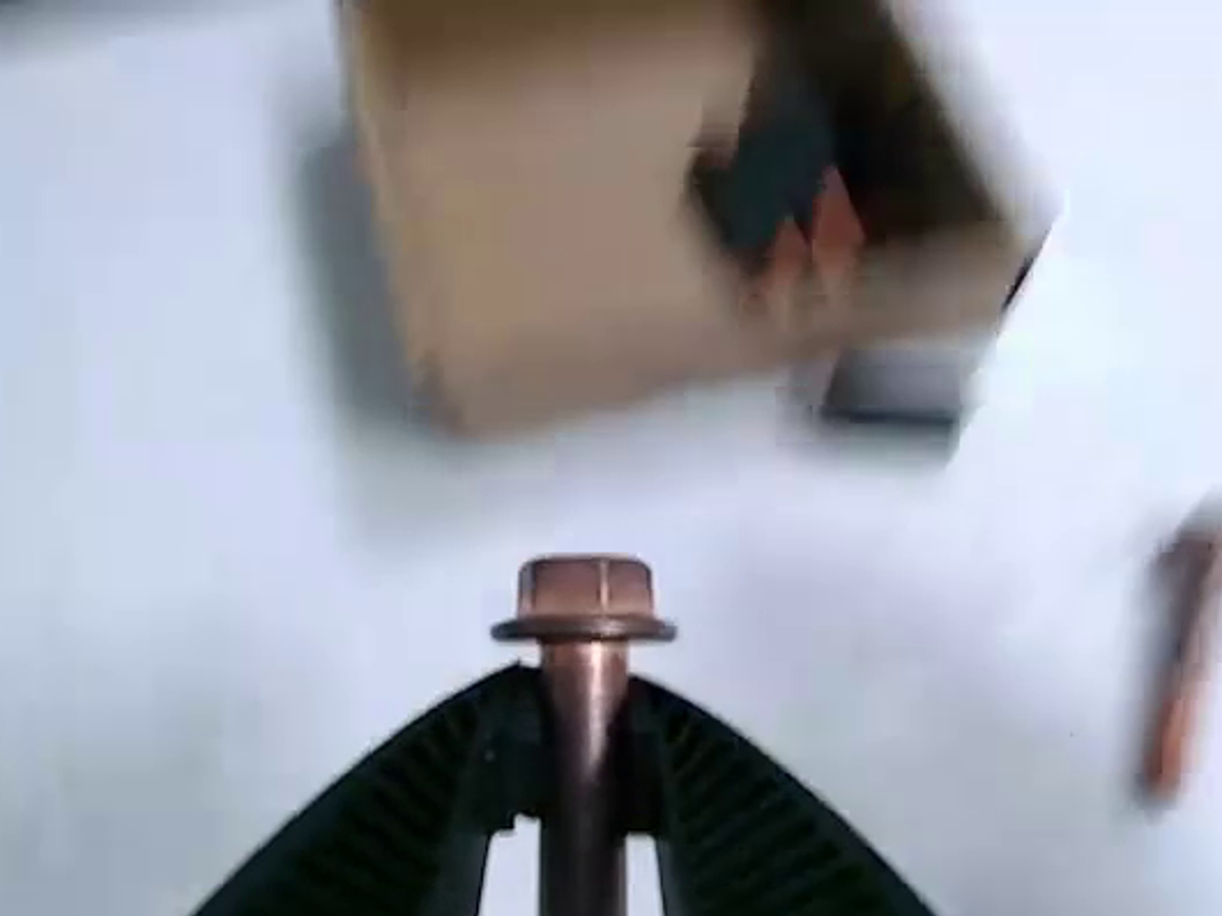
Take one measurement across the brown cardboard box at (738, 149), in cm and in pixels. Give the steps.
Physical size ≈ 17.8 cm
Endpoints: (381, 225), (946, 105)
Size in the image = √((946 - 381)² + (225 - 105)²) = 578 px
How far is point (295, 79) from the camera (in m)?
0.397
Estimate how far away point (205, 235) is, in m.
0.357
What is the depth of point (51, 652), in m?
0.284
